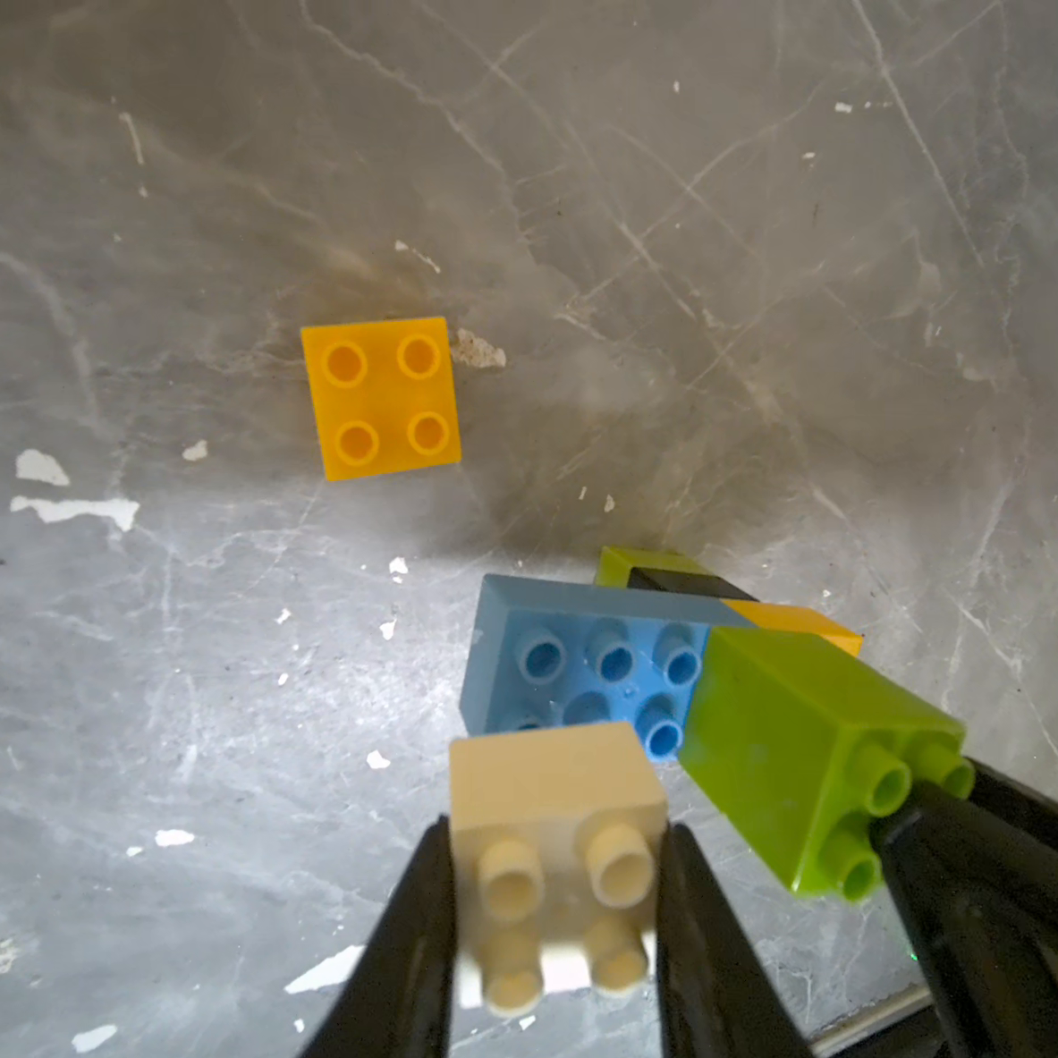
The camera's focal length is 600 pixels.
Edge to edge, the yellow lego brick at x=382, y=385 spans 31 millimetres.
